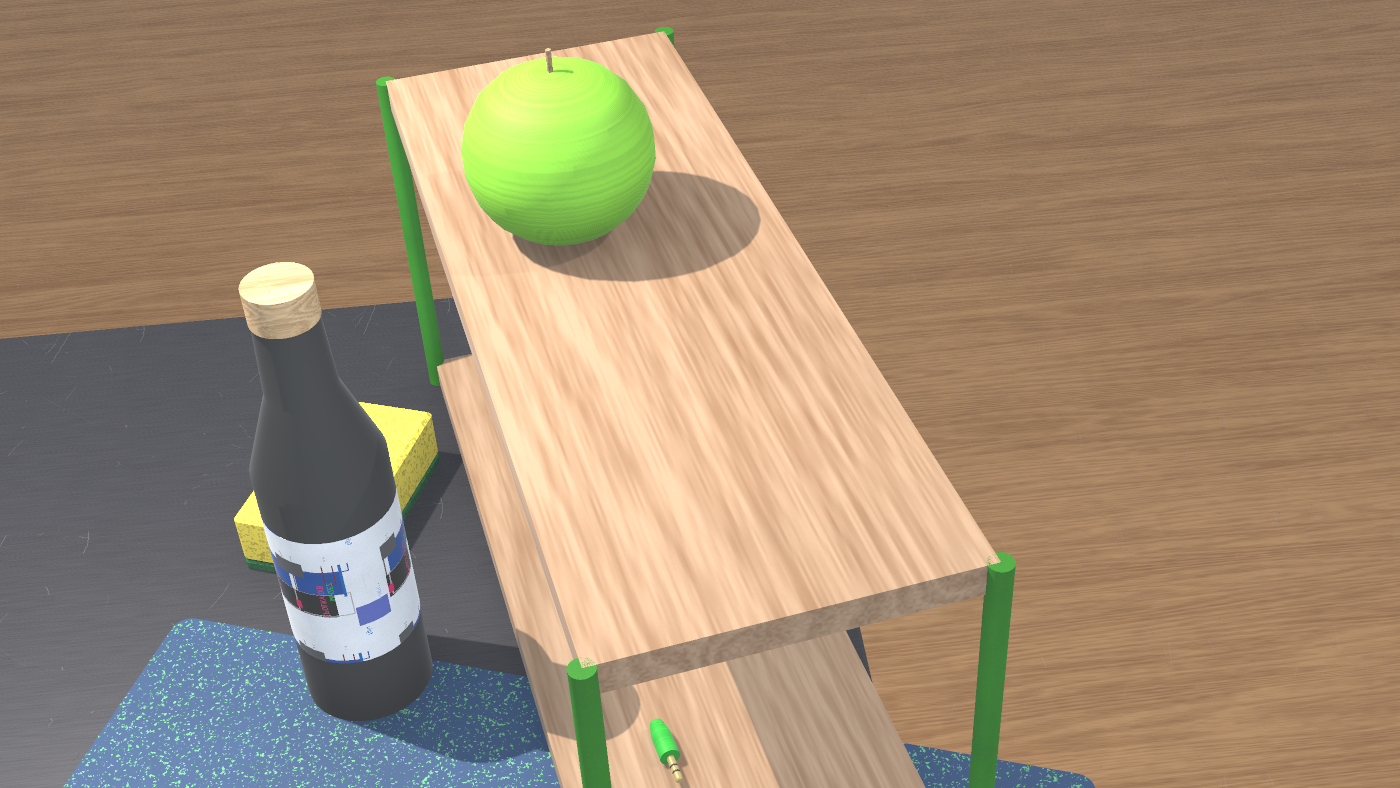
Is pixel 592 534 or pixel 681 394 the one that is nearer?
pixel 592 534

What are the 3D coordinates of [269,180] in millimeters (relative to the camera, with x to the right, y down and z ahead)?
(-743, -368, 2984)

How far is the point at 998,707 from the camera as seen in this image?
642 millimetres

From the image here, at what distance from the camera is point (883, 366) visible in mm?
2500

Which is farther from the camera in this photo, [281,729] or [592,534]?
[281,729]

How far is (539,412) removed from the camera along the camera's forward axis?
2.221 ft

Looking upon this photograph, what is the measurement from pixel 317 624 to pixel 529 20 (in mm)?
2775

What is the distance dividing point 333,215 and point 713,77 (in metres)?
0.765

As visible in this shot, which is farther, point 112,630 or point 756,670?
point 112,630

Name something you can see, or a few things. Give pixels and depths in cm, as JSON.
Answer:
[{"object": "bottle", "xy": [330, 511], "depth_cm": 73.5}]

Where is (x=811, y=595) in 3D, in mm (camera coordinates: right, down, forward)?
(38, 69, 592)

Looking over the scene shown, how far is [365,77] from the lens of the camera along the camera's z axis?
10.701ft

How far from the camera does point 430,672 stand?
0.836 metres

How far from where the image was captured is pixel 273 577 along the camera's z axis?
35.27 inches

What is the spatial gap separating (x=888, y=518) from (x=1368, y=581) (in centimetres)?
168.9

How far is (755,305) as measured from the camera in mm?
726

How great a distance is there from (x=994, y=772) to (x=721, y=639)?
149mm

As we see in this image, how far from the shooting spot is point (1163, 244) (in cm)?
270.9
